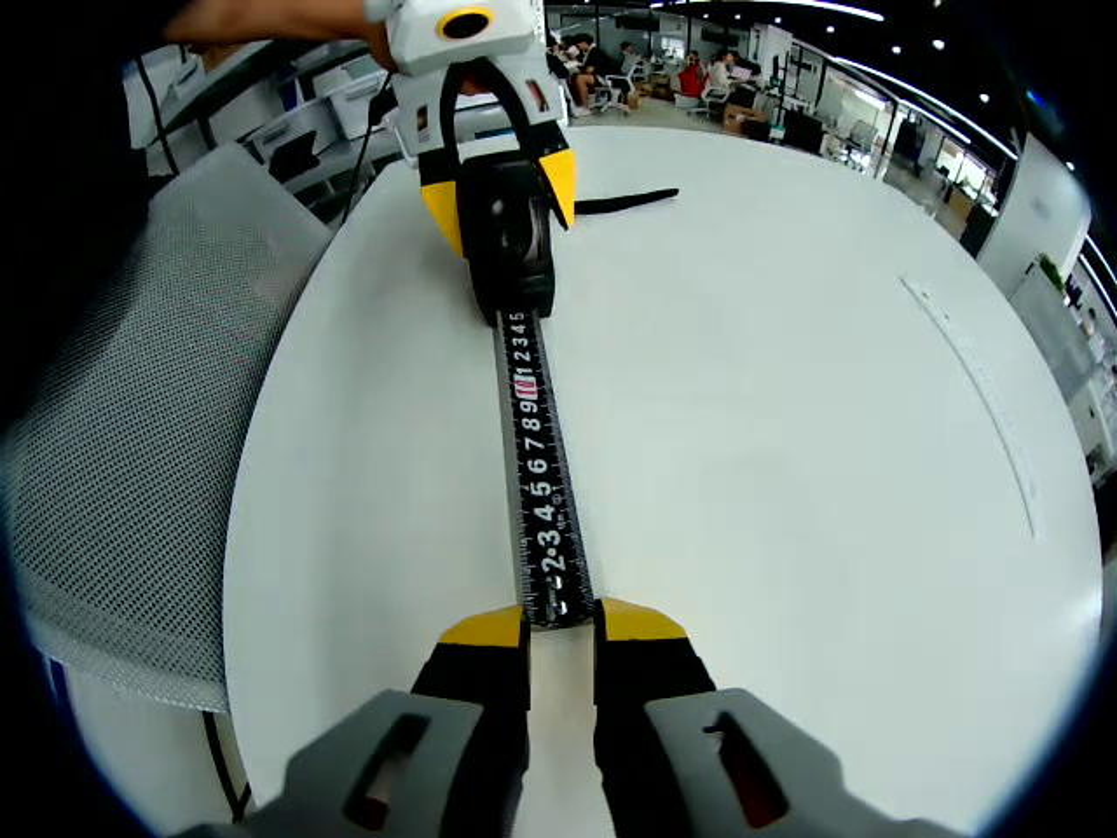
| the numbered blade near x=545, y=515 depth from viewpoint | 133 millimeters. |
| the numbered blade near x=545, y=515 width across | 22 millimeters. |
